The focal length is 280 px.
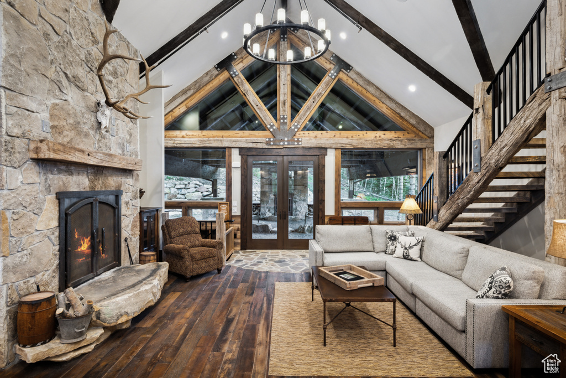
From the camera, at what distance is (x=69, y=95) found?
2.89m

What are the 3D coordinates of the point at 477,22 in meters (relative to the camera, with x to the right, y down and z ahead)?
(2.58, -2.21, 3.74)

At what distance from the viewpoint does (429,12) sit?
13.2 feet

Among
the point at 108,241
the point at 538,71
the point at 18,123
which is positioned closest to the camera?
the point at 18,123

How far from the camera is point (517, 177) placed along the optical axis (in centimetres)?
373

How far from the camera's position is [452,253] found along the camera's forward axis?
331 centimetres

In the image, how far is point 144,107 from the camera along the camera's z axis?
512 centimetres

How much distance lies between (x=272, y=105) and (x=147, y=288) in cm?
480

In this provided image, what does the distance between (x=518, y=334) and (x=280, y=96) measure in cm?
573

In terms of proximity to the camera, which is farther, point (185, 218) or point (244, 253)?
point (244, 253)

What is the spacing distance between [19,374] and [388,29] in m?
6.17

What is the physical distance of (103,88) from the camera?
3059 mm

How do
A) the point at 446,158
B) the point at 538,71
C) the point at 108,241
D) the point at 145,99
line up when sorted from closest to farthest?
the point at 538,71 < the point at 108,241 < the point at 446,158 < the point at 145,99

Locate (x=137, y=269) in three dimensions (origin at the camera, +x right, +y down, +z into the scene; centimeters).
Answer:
(-189, 105, 365)

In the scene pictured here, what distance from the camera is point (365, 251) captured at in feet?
14.7

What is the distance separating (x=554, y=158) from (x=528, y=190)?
6.00 feet

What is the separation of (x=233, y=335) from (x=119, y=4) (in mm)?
4023

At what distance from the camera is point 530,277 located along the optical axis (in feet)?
7.53

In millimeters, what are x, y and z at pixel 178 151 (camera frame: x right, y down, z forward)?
(-2471, -878, 6680)

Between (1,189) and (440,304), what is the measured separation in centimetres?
383

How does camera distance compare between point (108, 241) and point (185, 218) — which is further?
point (185, 218)

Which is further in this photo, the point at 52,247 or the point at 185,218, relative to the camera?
the point at 185,218

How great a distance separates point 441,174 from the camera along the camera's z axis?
4.39 m
